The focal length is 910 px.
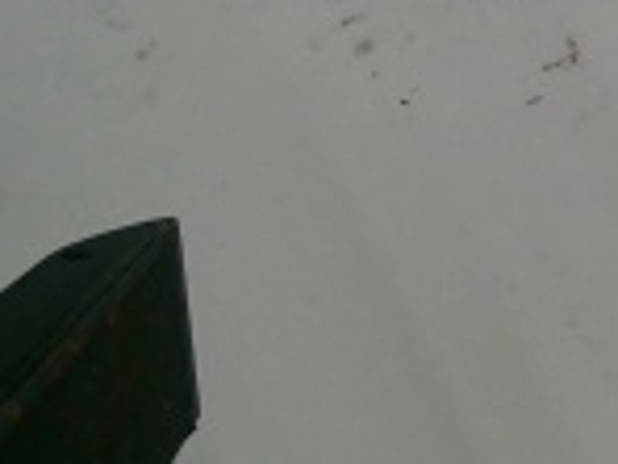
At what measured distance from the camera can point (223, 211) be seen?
0.948 feet

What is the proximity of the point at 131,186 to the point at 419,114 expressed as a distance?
91 millimetres

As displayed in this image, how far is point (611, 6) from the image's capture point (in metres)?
0.289

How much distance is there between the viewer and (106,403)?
8.1cm

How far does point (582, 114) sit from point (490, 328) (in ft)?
0.248

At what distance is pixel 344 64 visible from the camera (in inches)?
11.61

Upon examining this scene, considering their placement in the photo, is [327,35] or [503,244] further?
[327,35]

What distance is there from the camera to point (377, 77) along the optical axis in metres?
0.293

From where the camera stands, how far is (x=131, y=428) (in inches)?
3.38

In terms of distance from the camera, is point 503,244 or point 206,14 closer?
point 503,244

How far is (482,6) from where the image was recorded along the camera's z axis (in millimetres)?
294

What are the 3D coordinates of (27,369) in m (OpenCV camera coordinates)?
(-0.020, 0.010, 0.072)

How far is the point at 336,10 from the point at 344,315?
0.100 meters

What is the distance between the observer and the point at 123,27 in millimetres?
306

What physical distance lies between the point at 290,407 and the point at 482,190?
8.7cm

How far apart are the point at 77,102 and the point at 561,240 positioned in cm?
15.7

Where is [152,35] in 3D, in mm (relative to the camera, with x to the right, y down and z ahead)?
(-48, -63, 304)

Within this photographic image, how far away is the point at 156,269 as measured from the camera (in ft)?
0.299

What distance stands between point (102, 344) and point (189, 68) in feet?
0.750

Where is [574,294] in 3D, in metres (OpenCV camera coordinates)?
(0.081, 0.019, 0.271)
